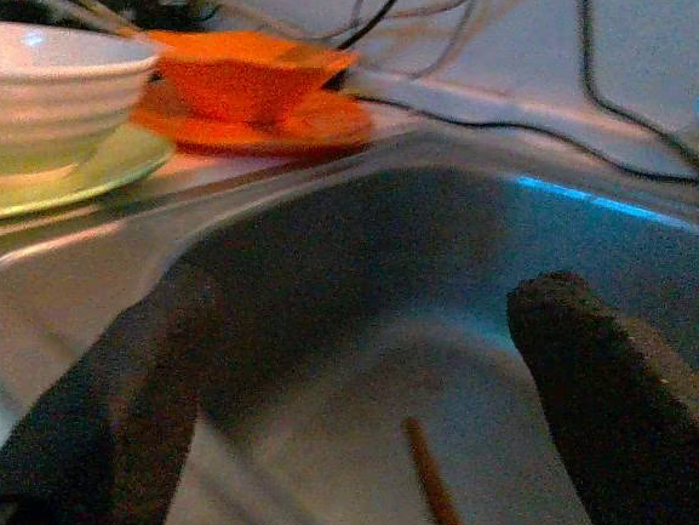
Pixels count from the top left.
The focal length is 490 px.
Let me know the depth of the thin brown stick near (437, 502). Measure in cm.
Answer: 32.5 cm, roughly.
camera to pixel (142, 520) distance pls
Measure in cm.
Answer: Pixel (142, 520) sits about 6.4 cm away.
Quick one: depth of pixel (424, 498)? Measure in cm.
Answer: I'd estimate 32.6 cm.
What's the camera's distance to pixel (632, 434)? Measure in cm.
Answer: Close to 6.9 cm.
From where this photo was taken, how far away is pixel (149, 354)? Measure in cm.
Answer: Looks like 7.0 cm.
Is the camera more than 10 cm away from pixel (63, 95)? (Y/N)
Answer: Y.
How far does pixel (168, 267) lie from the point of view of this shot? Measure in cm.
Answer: I'd estimate 21.5 cm.
